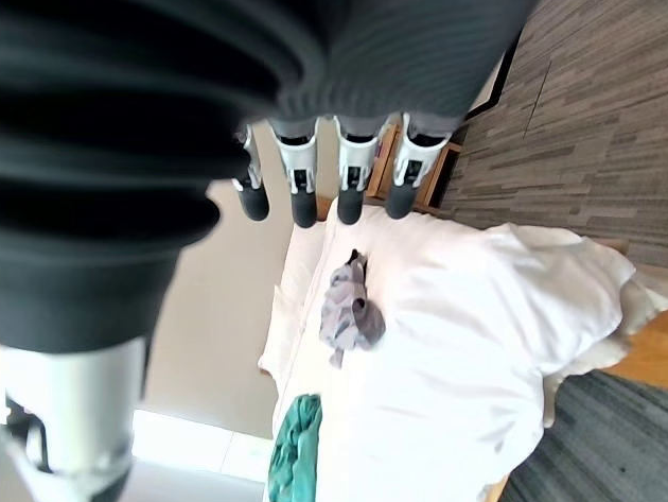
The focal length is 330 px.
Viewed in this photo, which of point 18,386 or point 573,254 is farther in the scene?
point 573,254

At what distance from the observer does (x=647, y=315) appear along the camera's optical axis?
1.480 ft

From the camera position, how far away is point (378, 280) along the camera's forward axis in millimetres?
556

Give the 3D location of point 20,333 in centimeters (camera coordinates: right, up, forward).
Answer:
(-5.6, -1.5, 5.7)

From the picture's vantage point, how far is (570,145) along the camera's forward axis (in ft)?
3.217

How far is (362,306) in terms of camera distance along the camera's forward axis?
517 millimetres

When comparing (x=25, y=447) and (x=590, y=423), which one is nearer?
(x=25, y=447)

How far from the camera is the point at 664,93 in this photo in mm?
753

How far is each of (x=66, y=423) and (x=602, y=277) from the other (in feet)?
1.708

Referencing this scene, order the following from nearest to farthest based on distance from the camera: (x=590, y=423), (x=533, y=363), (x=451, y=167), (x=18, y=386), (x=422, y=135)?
(x=18, y=386) < (x=422, y=135) < (x=533, y=363) < (x=590, y=423) < (x=451, y=167)

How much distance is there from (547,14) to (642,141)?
2.796ft

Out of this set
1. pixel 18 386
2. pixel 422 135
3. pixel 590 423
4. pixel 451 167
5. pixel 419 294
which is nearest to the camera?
pixel 18 386

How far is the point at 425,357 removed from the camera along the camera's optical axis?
0.435m

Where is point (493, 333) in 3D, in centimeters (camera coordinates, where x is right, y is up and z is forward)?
(18.4, -9.6, 39.4)

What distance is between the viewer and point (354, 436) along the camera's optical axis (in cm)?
49.1

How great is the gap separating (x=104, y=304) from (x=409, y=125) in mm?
95

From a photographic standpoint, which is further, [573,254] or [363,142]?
[573,254]

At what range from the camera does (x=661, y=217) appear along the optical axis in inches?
26.75

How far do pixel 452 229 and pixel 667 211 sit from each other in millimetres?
500

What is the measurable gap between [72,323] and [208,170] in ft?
0.124

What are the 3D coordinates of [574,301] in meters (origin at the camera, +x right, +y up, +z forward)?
(0.267, -0.058, 0.388)

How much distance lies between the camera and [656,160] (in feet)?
2.377

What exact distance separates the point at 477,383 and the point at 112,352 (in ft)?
1.389
